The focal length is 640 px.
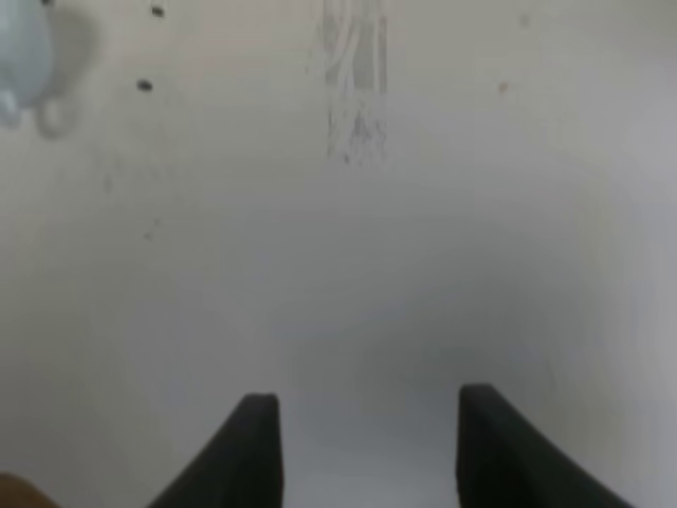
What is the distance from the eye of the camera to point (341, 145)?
41.3 centimetres

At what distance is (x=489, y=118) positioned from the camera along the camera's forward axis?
1.407ft

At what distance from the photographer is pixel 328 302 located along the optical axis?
36.8cm

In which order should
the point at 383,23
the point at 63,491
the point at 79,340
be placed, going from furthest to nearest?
the point at 383,23 → the point at 79,340 → the point at 63,491

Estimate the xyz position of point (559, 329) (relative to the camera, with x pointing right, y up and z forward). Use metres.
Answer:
(0.128, -0.041, 0.369)

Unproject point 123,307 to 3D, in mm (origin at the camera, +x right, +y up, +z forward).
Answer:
(-120, -27, 359)

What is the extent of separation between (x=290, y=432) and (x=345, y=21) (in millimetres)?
286

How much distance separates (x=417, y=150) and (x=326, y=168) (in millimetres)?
61

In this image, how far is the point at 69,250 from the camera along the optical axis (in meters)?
0.372

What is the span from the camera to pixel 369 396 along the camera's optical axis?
1.138ft

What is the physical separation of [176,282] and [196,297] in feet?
0.051

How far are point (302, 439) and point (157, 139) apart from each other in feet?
0.680

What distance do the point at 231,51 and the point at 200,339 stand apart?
20.3 centimetres

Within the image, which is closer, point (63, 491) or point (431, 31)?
point (63, 491)

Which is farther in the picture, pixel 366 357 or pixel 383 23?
pixel 383 23

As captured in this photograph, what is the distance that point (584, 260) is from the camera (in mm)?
389

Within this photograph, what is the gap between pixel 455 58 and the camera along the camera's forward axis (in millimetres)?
447

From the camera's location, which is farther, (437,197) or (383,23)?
(383,23)

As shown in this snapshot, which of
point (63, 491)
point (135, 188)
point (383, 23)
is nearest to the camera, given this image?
point (63, 491)

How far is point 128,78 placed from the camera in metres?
0.421

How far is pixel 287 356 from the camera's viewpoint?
1.159 feet

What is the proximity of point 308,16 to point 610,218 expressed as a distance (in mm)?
247

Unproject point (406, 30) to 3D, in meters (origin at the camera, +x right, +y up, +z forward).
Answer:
(0.049, 0.162, 0.455)
